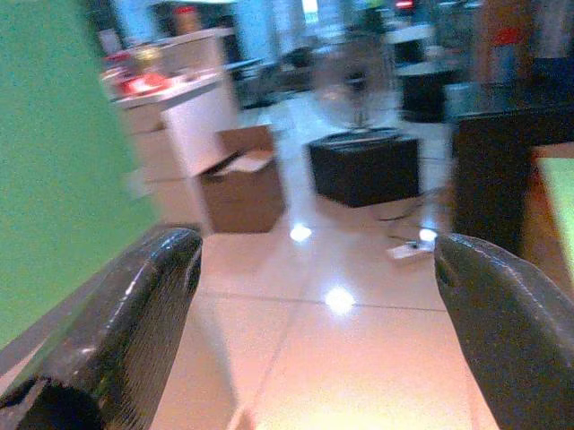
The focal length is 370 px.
the surface at (528,272) depth estimate (cm): 7.3
range to the surface at (282,367) (cm): 103.4
the surface at (179,338) camera distance (cm): 9.1
depth reading for the surface at (151,360) (cm): 7.2
